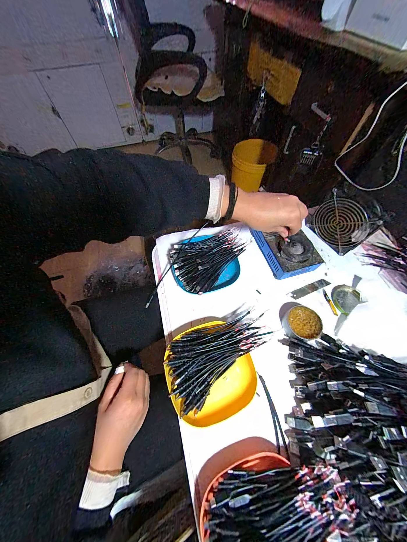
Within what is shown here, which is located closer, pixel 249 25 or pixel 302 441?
pixel 302 441

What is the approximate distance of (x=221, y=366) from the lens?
303 millimetres

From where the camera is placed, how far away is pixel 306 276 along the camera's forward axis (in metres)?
0.41

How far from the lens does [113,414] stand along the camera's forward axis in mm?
268

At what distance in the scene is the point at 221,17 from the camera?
34.56 inches

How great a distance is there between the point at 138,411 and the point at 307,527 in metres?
0.25

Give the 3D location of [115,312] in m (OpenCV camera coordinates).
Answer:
(-0.317, 0.152, 0.650)

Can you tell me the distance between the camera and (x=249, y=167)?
3.339 feet

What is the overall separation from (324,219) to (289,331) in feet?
0.93

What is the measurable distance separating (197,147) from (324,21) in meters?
1.15

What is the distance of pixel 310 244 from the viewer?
1.235ft

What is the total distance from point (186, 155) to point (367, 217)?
60.10 inches

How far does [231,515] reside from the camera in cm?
21.9

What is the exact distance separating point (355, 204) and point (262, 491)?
49.6cm

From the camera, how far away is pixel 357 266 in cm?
42.6

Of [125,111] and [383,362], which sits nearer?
[383,362]

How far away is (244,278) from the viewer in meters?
0.40

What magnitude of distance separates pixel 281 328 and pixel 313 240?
25.3cm

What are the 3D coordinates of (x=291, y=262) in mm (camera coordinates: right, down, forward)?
(186, -17, 383)

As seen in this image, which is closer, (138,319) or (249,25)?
(138,319)

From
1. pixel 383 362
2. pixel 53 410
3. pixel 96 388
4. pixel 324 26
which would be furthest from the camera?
pixel 324 26

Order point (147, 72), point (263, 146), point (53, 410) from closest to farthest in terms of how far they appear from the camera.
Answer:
point (53, 410), point (263, 146), point (147, 72)

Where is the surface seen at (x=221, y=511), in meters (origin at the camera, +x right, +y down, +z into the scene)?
(0.022, 0.300, 0.224)
